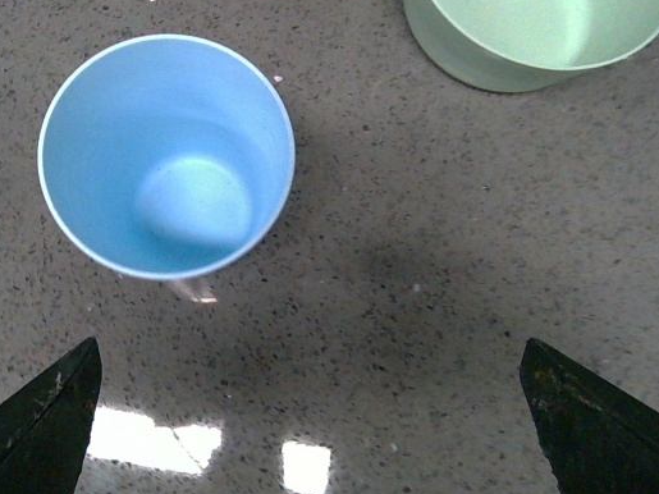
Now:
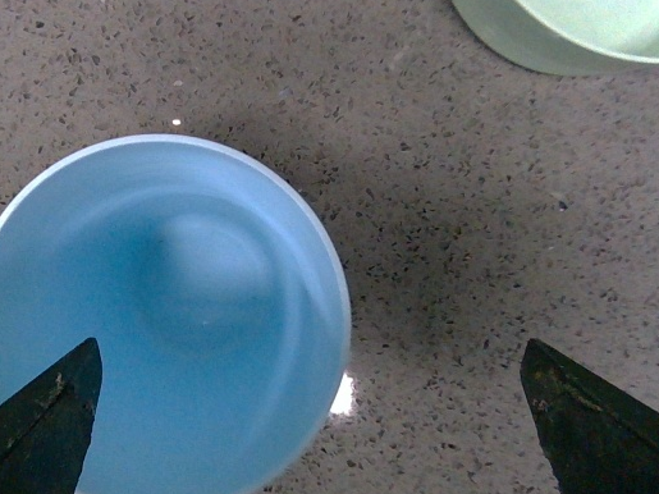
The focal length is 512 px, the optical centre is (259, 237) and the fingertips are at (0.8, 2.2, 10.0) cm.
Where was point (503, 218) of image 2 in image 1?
[438, 191]
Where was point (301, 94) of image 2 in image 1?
[291, 80]
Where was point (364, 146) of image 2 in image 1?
[335, 123]
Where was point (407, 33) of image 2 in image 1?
[376, 48]
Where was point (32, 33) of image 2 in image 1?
[99, 13]
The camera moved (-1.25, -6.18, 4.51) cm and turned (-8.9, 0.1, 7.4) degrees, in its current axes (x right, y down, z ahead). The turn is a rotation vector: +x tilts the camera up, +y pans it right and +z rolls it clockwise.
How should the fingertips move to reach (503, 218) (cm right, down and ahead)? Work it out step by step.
Same point in image 1: (438, 191)
Lens distortion: small
Corrected for the turn = (438, 191) rotated by (8.9, -0.1, -7.4) degrees = (430, 86)
Shift in y = 86 - 218 = -132 px
Pixels from centre = 86 - 237 = -151 px
Depth = (focal length × move down - pixels from centre × move ahead) / shift = (512 × (-6.18) - (-151) × 4.51) / (-132) = (-3164.16 - (-681.01)) / (-132) = -2483.15 / (-132) = 18.8 cm
Right of the camera = (x - centre x) × depth / focal length = (503 - 259) × 18.8 / 512 = 9.0 cm
Down from the camera = (y - centre y) × depth / focal length = (218 - 237) × 18.8 / 512 = -0.7 cm
Offset = (right, down, depth) - fingertips = (9.0, -0.7, 18.8) - (0.8, 2.2, 10.0) = (8.2, -2.9, 8.8) cm
Is that point where the fingertips would close? no
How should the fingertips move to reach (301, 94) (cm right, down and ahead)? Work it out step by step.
Same point in image 1: (291, 80)
Lens distortion: small
Corrected for the turn = (291, 80) rotated by (8.9, -0.1, -7.4) degrees = (265, -15)
Shift in y = -15 - 94 = -109 px
Pixels from centre = -15 - 237 = -252 px
Depth = (focal length × move down - pixels from centre × move ahead) / shift = (512 × (-6.18) - (-252) × 4.51) / (-109) = (-3164.16 - (-1136.52)) / (-109) = -2027.64 / (-109) = 18.6 cm
Right of the camera = (x - centre x) × depth / focal length = (301 - 259) × 18.6 / 512 = 1.5 cm
Down from the camera = (y - centre y) × depth / focal length = (94 - 237) × 18.6 / 512 = -5.2 cm
Offset = (right, down, depth) - fingertips = (1.5, -5.2, 18.6) - (0.8, 2.2, 10.0) = (0.7, -7.4, 8.6) cm
Is that point where the fingertips would close? no
